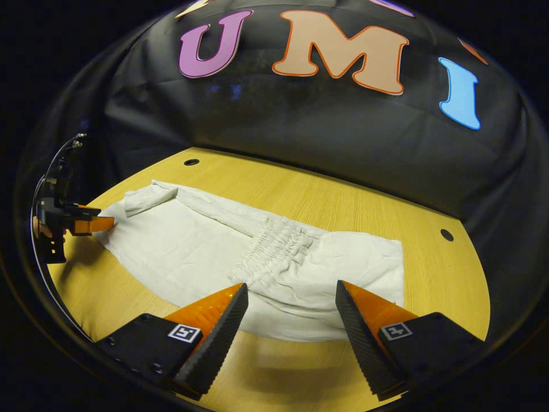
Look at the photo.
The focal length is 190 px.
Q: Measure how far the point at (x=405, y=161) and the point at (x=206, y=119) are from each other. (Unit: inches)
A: 24.9 inches
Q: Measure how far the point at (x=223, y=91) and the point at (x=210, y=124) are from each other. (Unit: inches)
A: 5.6 inches
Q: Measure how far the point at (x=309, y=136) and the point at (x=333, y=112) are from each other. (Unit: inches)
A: 4.0 inches
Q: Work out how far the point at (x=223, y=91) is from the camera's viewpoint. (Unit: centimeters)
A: 44.3 centimeters
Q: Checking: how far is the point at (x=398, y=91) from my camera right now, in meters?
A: 0.265 meters
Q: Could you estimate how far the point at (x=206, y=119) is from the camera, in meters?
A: 0.536 meters
